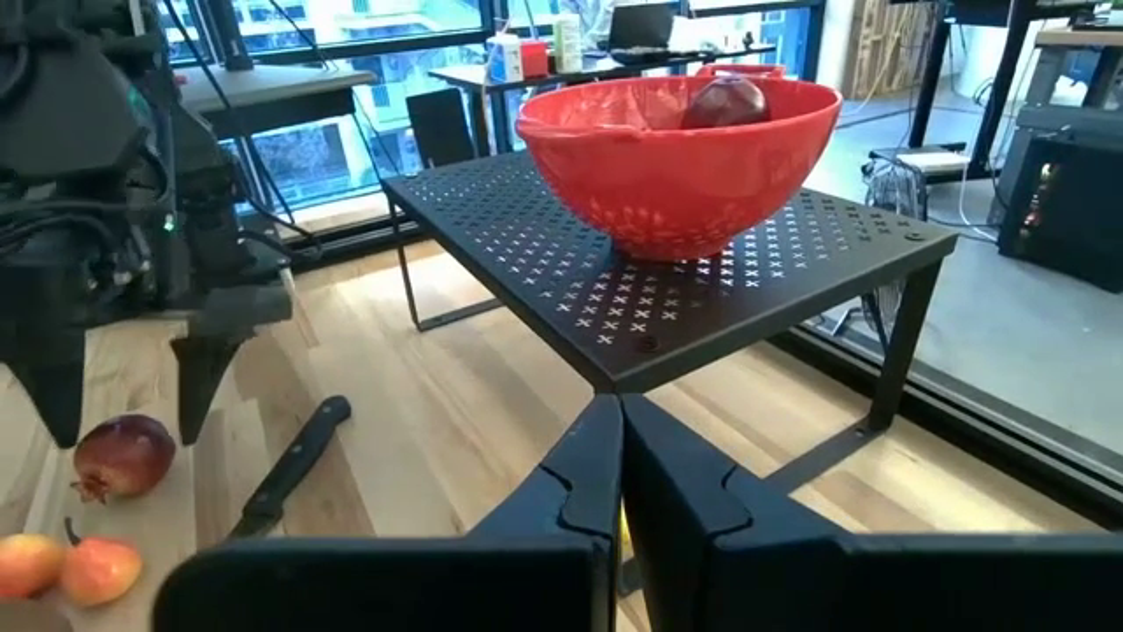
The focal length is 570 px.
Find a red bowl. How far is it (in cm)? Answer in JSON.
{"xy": [669, 185], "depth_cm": 22.6}
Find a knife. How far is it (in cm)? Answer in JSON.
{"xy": [264, 511], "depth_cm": 32.5}
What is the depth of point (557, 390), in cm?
42.2
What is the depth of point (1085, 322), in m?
1.92
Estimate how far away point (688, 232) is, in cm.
25.2
